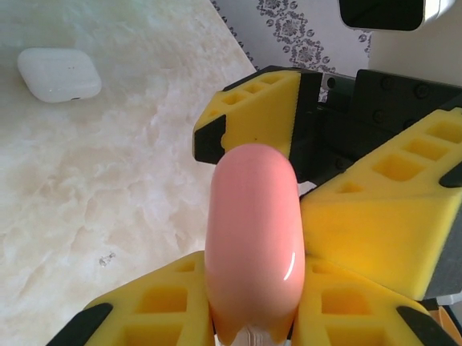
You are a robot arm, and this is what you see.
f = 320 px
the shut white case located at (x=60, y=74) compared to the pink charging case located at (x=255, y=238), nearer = pink charging case
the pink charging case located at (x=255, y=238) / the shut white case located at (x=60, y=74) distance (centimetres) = 25.8
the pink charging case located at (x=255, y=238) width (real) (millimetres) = 20
